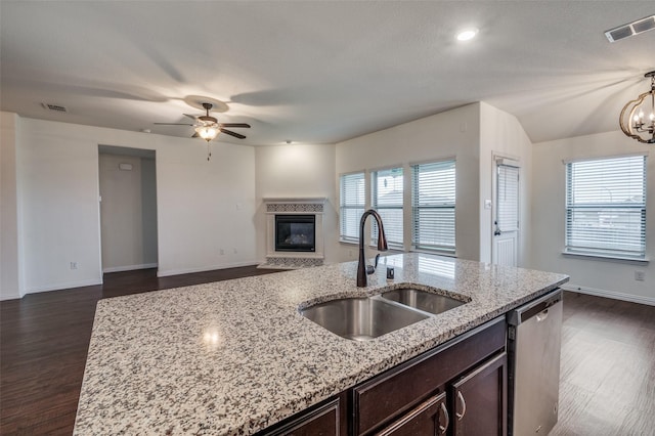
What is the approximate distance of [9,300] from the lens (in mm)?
4281

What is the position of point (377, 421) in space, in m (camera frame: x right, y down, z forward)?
(0.15, 0.60, 0.85)

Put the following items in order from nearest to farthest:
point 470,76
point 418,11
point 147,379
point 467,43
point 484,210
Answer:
1. point 147,379
2. point 418,11
3. point 467,43
4. point 470,76
5. point 484,210

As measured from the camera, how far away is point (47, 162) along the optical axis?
4.76 m

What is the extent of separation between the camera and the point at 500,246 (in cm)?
428

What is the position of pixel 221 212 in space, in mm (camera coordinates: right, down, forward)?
(-2334, -124, 6395)

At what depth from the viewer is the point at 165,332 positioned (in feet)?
3.41

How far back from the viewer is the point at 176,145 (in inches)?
229

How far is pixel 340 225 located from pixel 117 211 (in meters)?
4.81

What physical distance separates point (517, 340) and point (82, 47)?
12.8 feet

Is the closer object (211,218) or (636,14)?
(636,14)

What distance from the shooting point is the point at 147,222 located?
6582 mm

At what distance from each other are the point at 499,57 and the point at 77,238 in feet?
21.8

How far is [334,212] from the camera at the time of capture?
21.3ft

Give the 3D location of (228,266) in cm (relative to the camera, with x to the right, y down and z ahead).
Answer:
(-220, 108, 647)

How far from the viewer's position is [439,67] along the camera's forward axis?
2967mm

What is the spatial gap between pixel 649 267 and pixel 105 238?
935 cm

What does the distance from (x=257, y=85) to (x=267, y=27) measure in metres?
1.13

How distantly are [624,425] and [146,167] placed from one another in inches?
314

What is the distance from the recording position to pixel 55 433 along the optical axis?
5.92ft

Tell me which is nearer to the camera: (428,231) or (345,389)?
(345,389)

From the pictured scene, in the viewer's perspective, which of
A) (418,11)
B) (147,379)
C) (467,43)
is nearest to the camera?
(147,379)

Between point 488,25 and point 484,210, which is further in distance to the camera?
point 484,210
